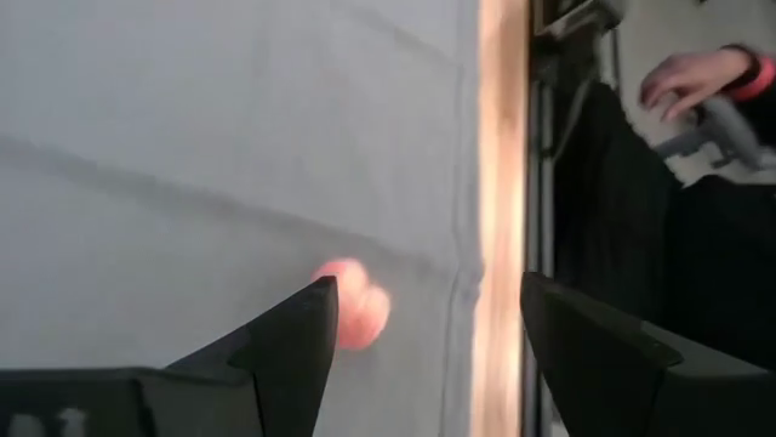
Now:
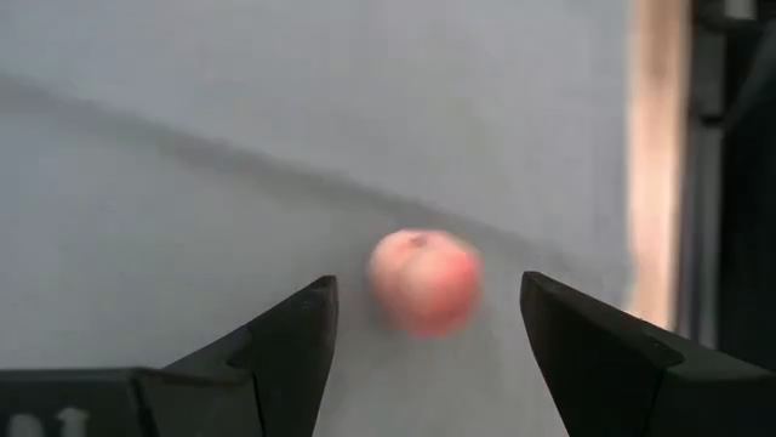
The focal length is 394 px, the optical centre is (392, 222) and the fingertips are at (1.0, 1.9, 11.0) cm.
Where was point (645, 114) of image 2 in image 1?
[499, 148]
